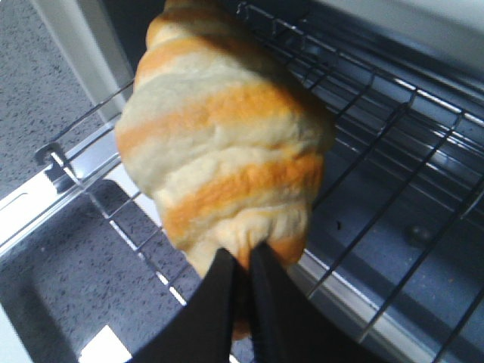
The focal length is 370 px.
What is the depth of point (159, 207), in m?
0.120
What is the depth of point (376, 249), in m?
0.218
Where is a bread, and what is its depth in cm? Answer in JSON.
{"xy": [222, 136], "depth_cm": 11.5}
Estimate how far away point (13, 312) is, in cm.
22.0
